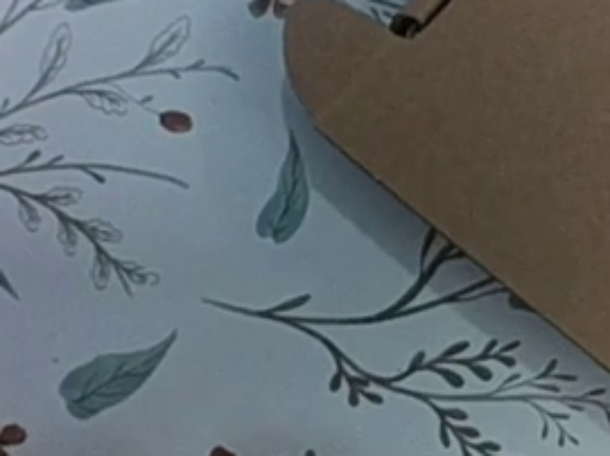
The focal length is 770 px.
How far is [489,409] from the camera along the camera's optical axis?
7.14 inches

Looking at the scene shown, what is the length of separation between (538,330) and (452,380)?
2.5 cm

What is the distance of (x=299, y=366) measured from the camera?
0.181m

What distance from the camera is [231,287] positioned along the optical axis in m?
0.183

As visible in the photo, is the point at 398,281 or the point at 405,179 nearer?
the point at 405,179

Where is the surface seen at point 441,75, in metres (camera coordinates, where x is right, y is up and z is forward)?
(0.030, 0.033, 0.164)

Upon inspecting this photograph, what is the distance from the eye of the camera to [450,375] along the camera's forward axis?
18.3 cm

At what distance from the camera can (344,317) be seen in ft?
0.602

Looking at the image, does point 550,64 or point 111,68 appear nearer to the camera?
point 550,64

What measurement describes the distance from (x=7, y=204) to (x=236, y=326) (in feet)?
0.210

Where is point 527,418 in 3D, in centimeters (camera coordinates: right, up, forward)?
(5.4, -4.8, 18.2)

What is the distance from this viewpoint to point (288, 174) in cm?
18.9

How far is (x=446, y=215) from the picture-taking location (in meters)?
0.160

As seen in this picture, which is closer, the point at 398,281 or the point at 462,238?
the point at 462,238

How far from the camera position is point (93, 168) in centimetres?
18.6

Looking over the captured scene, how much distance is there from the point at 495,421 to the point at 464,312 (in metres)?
0.028

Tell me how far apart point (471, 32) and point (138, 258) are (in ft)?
0.309

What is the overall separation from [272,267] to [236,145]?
0.102ft

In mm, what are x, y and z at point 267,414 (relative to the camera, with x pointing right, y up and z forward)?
(-9, -44, 179)

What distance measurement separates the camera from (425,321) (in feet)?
0.605
